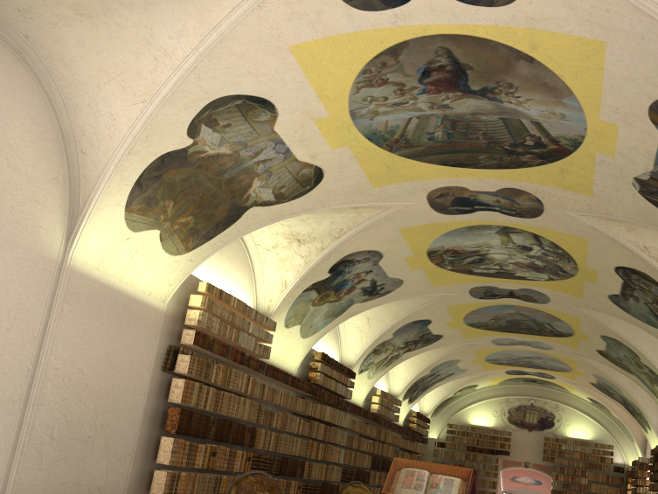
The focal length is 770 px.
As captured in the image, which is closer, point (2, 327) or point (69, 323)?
point (2, 327)

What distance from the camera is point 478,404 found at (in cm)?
4187

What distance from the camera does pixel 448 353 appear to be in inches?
1259

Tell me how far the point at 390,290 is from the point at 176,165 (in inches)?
427

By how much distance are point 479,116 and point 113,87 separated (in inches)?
226

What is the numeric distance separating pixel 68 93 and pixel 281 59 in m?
3.18

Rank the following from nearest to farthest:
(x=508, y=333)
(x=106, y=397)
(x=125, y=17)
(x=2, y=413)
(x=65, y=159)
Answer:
1. (x=125, y=17)
2. (x=2, y=413)
3. (x=65, y=159)
4. (x=106, y=397)
5. (x=508, y=333)

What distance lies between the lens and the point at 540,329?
27.4 m

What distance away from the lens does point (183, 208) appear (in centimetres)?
1364

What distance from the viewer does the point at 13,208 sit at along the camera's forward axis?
1090cm

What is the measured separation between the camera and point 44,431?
38.3 ft

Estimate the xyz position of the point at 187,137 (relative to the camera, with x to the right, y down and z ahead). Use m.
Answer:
(-2.21, -1.71, 12.19)

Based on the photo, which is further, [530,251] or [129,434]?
[530,251]

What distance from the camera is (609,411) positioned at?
1512 inches

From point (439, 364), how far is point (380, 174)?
768 inches

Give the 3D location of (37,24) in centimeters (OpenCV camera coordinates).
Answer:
(-384, -294, 1031)

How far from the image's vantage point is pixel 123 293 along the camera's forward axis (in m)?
13.5

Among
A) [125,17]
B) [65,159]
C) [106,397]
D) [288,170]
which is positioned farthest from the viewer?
[288,170]

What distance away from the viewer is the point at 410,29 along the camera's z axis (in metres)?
10.5

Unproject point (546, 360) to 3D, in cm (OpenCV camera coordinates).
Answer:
(943, 492, 3335)

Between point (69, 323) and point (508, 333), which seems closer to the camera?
point (69, 323)

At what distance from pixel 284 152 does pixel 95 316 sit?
13.8ft

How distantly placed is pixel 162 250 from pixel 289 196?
8.88ft
